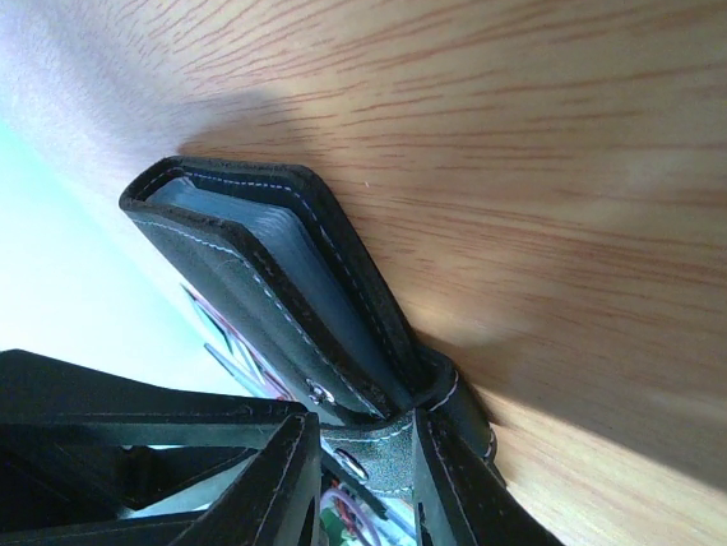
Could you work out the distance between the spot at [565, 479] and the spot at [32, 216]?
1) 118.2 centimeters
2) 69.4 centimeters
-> 2
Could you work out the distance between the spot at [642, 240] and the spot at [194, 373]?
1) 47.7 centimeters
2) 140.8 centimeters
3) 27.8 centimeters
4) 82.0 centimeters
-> 4
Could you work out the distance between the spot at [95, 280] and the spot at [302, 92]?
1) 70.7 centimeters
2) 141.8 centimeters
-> 1
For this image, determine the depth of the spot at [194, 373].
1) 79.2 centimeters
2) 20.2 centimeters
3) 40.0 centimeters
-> 1
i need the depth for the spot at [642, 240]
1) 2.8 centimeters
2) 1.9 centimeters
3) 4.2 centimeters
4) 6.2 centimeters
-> 3
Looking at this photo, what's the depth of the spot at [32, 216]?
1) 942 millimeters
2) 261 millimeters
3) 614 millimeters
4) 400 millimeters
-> 3
